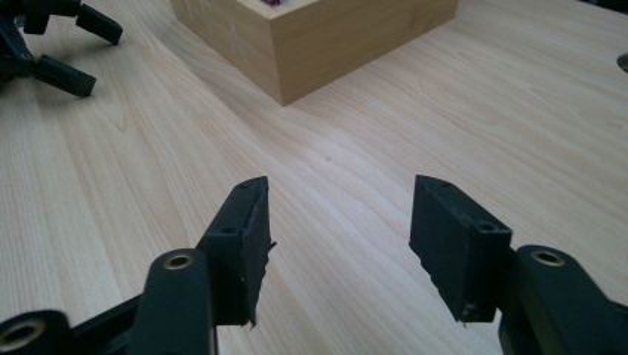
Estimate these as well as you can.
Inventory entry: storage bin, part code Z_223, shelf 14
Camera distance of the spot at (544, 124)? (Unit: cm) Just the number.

24.2

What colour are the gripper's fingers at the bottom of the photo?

The gripper's fingers are black.

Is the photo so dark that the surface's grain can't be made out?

No, there is enough light to see the grain clearly.

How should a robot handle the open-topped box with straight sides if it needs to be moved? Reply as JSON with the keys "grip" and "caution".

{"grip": "pinch one side wall near the top edge, or use two arms on opposite sides", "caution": "keep it level and move slowly so that anything inside doesn't spill"}

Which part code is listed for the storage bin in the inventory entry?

Z_223

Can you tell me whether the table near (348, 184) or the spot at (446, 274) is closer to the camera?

spot at (446, 274)

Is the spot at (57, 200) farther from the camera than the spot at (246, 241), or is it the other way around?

spot at (57, 200)

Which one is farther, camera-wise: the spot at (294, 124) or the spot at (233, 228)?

spot at (294, 124)

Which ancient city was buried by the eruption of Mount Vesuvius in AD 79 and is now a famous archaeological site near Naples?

The city was Pompeii.

